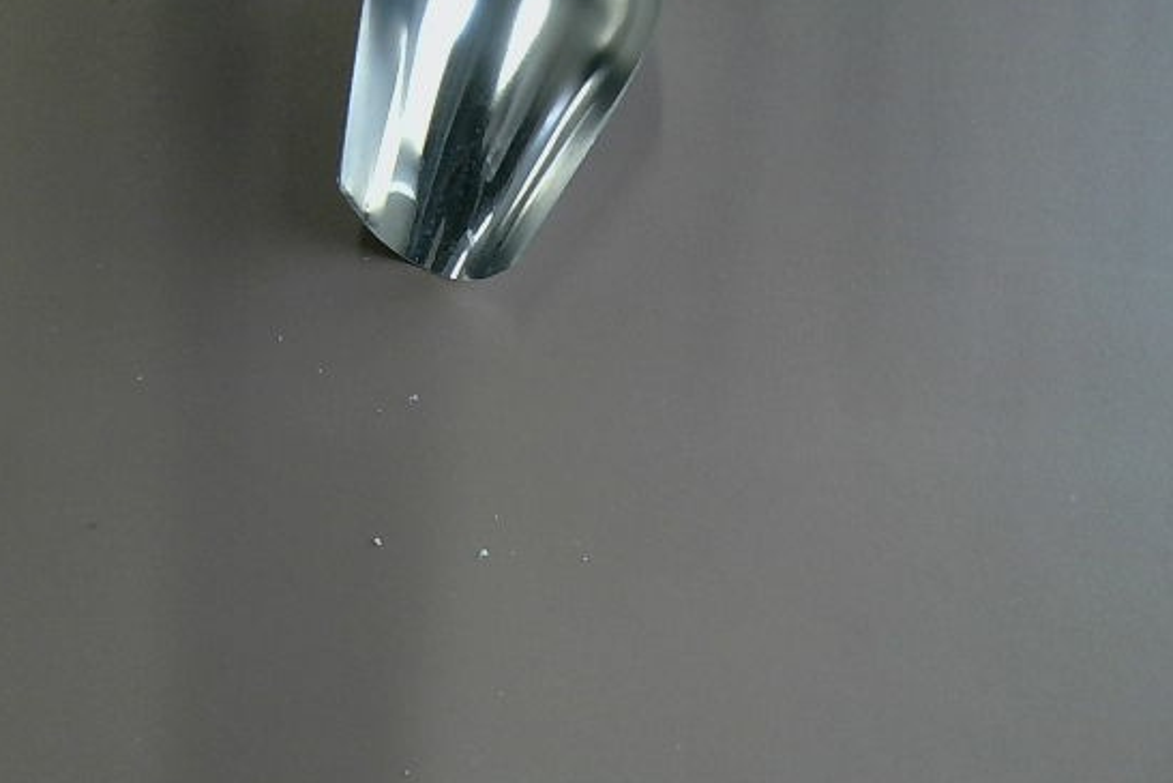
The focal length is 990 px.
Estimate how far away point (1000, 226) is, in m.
0.368
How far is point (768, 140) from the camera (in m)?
0.366
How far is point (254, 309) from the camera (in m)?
0.367
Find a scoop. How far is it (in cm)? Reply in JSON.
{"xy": [496, 54], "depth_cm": 34.1}
